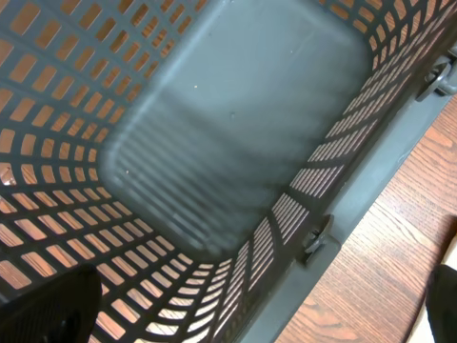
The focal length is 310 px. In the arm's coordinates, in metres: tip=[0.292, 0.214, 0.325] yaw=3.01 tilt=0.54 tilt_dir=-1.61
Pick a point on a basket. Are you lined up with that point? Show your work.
Basket: at (238, 143)
Spot straight below the gripper: (271, 222)
Error right in the picture: about -0.045 m
Error up in the picture: about 0.098 m
Picture right, in the arm's axes = (cos(yaw), sin(yaw)) = (cos(3.01), sin(3.01)) = (-0.991, 0.131)
Picture up, in the arm's axes = (-sin(yaw), cos(yaw)) = (-0.131, -0.991)
Move = error right * picture right + error up * picture up = -0.045 * (-0.991, 0.131) + 0.098 * (-0.131, -0.991) = (0.032, -0.103) m
Target = tip + move = (0.292, 0.214) + (0.032, -0.103) = (0.324, 0.111) m
Distance to move = sqrt(0.032^2 + (-0.103)^2) = 0.108 m
Lined up (within 0.02 m)? 0.108 >= 0.02, so no
